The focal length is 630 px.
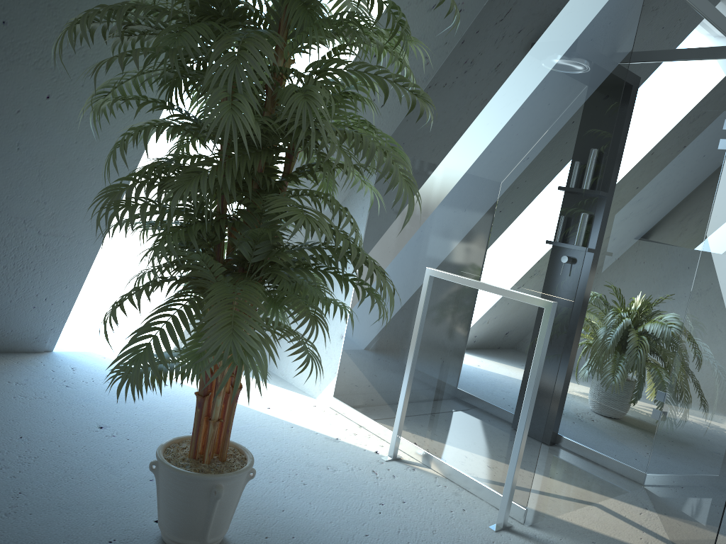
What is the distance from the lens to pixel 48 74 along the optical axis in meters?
2.19

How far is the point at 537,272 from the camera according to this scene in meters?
2.43

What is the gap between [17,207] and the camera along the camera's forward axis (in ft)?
8.38

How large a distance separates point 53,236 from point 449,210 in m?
1.74

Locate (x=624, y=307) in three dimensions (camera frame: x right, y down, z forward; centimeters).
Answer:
(133, 18, 319)

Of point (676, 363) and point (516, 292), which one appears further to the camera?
point (676, 363)

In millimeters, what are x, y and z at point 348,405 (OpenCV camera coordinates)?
(-74, 678, 3192)

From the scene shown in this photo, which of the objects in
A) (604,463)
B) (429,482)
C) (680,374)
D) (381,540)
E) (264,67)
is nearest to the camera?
(264,67)

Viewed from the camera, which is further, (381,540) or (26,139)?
(26,139)

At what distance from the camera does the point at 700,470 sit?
233 centimetres

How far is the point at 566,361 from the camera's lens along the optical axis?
132 inches

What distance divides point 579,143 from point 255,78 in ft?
4.63

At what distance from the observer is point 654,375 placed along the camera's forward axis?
10.0 ft

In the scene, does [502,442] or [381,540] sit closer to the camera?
[381,540]

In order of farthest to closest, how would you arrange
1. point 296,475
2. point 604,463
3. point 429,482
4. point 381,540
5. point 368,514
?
point 604,463
point 429,482
point 296,475
point 368,514
point 381,540

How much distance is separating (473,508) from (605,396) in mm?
1167

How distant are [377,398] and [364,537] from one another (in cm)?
101

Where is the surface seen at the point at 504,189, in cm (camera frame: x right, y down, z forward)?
(58, -34, 257)

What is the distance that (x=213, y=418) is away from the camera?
1794 millimetres

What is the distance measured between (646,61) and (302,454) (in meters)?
2.56

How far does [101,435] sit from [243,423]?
63cm

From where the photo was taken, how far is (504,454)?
8.12 ft

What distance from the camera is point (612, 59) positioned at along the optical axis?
226cm
